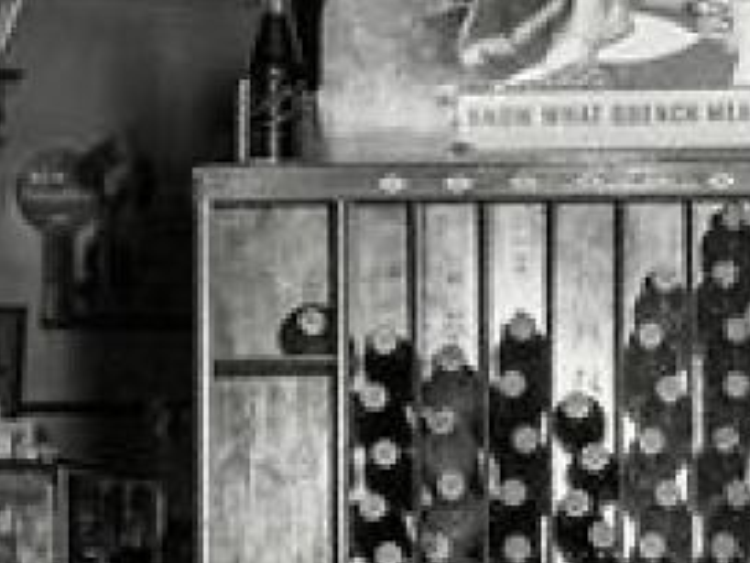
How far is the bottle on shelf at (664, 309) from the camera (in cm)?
413.7
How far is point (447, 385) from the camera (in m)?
4.059
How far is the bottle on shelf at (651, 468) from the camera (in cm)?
409.4
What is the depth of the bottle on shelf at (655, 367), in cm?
411.7
